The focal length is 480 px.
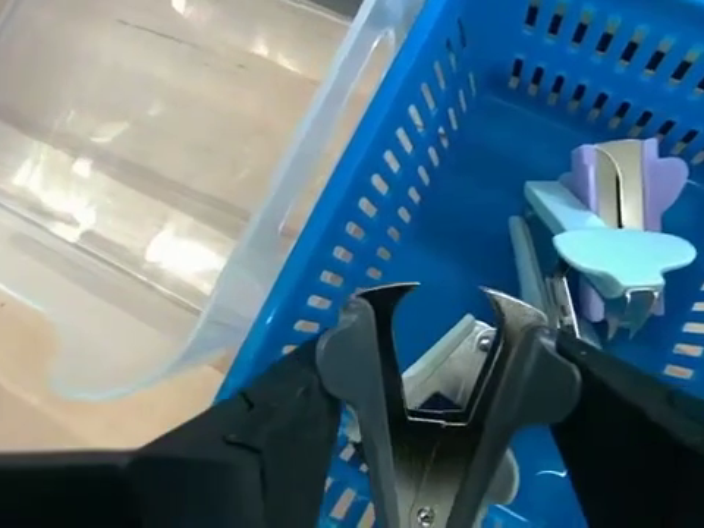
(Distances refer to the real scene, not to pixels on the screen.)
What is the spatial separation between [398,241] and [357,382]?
7.2 cm

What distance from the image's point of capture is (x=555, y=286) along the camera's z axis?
0.434 feet

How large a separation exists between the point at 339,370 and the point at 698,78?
116mm

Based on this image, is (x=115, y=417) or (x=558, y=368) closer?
(x=558, y=368)

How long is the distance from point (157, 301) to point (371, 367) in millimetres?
118

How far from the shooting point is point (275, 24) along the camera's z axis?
0.19m

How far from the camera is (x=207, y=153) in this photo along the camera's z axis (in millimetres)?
187

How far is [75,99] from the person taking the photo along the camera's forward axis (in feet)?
0.67

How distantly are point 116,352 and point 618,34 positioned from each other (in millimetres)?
193

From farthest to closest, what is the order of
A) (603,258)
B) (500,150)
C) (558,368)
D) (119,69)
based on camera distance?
(119,69), (500,150), (603,258), (558,368)

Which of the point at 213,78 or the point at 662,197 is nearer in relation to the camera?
the point at 662,197

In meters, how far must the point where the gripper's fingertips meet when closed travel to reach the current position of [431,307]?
0.05

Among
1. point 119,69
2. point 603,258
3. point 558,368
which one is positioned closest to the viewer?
point 558,368

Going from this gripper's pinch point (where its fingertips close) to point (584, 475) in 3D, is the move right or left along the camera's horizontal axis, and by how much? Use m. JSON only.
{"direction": "right", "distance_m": 0.019}

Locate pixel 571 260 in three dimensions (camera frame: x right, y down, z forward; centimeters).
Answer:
(5.3, -0.1, 10.9)

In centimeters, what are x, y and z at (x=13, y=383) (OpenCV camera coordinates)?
(-12.6, 4.5, 19.1)

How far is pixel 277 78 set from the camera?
0.18 metres

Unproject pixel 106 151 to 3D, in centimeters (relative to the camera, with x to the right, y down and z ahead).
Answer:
(-9.6, -4.4, 19.7)

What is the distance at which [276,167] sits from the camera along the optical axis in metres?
0.18

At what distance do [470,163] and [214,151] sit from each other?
0.10 meters

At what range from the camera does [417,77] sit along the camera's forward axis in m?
0.12

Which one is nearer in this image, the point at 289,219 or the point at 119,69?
the point at 289,219

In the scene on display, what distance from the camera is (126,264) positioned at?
0.616 feet

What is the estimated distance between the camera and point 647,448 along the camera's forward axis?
0.203 feet

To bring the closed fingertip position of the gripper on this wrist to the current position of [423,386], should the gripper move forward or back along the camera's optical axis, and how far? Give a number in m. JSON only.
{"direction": "forward", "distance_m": 0.026}

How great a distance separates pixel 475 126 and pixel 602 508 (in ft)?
0.40

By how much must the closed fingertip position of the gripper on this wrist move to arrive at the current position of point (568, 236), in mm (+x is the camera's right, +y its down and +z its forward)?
(32, -25, 7)
